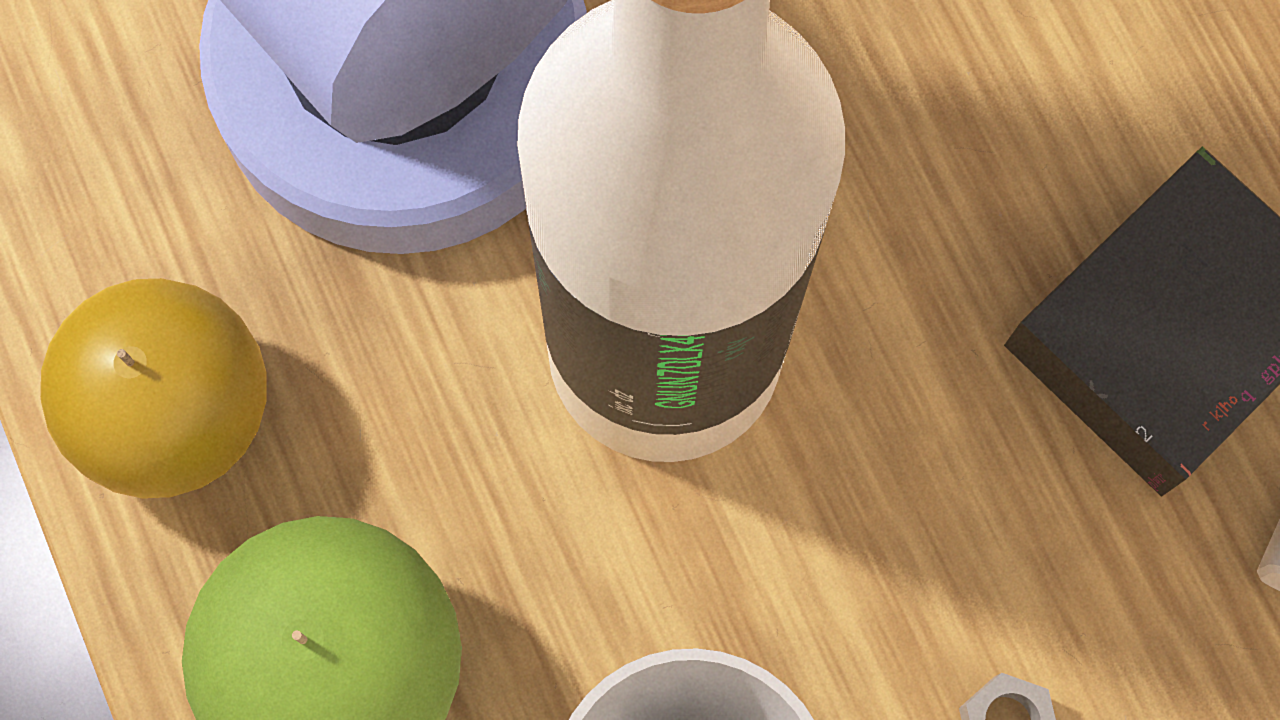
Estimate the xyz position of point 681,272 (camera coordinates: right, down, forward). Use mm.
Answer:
(9, -20, 432)

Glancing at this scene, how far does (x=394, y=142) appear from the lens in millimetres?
605

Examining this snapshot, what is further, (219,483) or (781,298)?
(219,483)

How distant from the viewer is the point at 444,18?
499 mm

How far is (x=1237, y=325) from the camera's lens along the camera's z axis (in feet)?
1.969

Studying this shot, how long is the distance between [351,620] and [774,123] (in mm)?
204

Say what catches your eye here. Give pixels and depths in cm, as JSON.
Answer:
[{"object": "box", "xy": [1167, 324], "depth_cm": 60.0}]

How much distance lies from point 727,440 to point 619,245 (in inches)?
7.57

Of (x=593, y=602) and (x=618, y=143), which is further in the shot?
(x=593, y=602)

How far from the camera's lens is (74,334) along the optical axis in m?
0.569

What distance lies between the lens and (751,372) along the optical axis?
53.5 cm

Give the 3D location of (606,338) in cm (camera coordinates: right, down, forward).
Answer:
(-0.9, -0.5, 49.1)

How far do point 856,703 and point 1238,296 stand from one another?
17.4cm

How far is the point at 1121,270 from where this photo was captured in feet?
1.983

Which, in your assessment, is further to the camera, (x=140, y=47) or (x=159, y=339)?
(x=140, y=47)

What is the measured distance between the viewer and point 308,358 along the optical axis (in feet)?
2.052

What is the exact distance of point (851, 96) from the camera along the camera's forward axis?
65.0cm

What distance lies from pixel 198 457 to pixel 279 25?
0.479 ft
